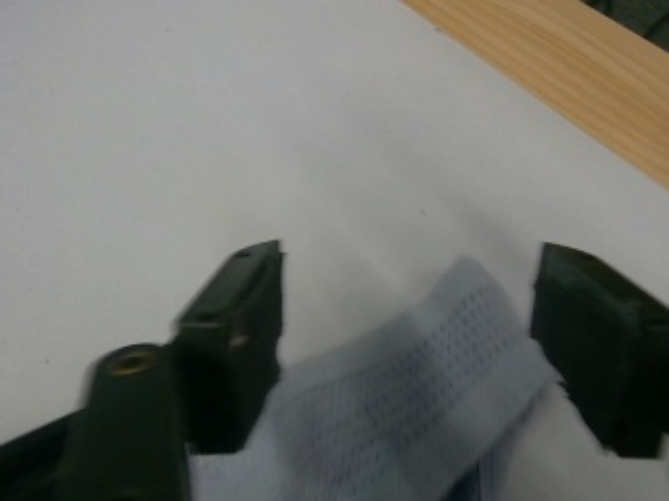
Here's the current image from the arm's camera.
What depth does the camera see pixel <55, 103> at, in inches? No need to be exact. 9 in
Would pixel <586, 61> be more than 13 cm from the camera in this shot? Yes
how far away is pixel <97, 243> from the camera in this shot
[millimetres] 189 mm
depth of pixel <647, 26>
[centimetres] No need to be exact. 110 cm
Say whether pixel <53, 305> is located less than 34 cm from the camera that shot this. Yes
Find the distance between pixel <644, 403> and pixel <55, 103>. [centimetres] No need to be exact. 26 cm
